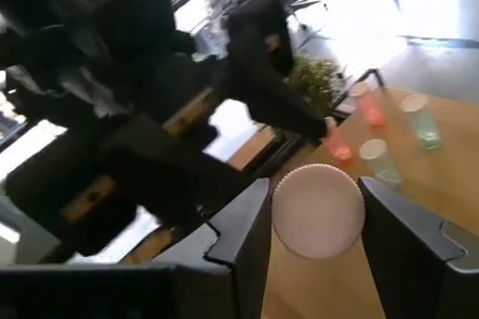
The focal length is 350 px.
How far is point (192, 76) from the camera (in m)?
0.191
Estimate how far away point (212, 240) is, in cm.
6.6
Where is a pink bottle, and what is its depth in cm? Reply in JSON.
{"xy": [367, 103], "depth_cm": 43.3}
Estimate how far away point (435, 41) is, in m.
2.249
